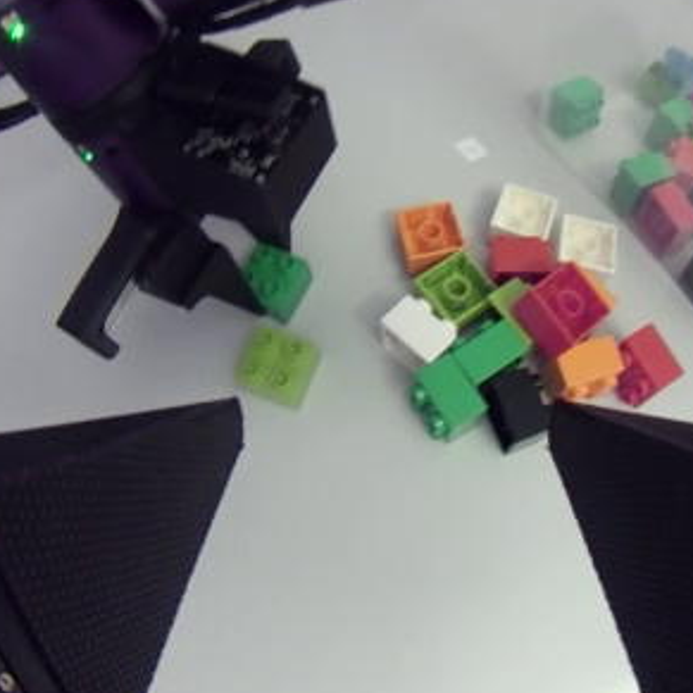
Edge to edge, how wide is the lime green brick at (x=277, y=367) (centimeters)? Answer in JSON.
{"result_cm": 3.5}
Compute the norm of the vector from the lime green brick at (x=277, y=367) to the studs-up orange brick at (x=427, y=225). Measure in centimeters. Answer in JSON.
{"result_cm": 10.9}
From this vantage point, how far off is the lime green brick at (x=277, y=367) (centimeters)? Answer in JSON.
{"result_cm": 25.5}
